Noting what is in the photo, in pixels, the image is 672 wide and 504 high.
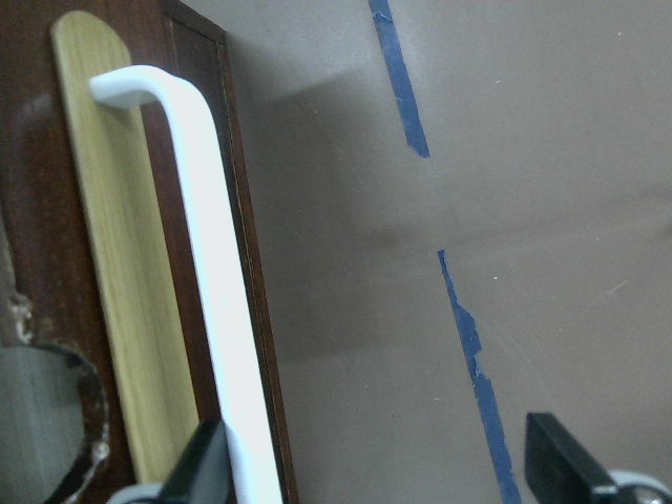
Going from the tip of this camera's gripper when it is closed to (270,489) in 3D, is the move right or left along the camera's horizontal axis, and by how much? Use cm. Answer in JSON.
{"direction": "left", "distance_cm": 3.1}

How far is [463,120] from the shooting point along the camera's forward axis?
0.853 feet

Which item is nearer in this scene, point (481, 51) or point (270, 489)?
point (270, 489)

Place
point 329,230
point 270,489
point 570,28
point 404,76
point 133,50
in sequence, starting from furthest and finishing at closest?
point 329,230 → point 404,76 → point 570,28 → point 133,50 → point 270,489

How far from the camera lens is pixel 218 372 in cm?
13.1

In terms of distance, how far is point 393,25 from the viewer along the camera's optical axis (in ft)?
0.88

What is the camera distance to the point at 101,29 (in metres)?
0.16

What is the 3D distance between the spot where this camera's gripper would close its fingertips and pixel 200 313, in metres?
0.07

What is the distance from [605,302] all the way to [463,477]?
12.6 cm

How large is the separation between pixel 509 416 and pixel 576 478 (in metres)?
0.16

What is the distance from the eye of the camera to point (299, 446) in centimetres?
31.1

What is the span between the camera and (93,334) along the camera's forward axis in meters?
0.14

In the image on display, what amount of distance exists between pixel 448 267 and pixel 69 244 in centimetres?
19.0

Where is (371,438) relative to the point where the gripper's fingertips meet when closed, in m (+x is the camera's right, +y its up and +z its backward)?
(0.007, -0.055, -0.134)

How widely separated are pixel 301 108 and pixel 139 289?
0.18m

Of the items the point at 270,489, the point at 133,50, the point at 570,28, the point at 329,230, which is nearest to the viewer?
the point at 270,489

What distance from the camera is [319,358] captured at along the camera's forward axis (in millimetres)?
301

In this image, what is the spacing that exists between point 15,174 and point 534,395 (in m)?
0.25

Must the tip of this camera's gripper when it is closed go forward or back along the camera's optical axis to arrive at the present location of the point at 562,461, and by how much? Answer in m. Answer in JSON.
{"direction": "back", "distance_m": 0.039}

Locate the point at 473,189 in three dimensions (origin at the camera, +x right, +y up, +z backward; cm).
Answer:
(7.0, 3.2, -26.1)

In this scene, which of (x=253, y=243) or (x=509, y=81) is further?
(x=253, y=243)

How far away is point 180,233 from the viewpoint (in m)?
0.17

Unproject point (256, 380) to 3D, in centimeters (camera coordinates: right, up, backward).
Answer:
(-2.4, -3.7, -13.8)

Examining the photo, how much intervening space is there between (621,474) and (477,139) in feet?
0.60

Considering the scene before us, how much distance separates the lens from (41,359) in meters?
0.14

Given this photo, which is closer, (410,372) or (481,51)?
(481,51)

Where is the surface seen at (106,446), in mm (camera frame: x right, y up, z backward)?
(-67, -56, -137)
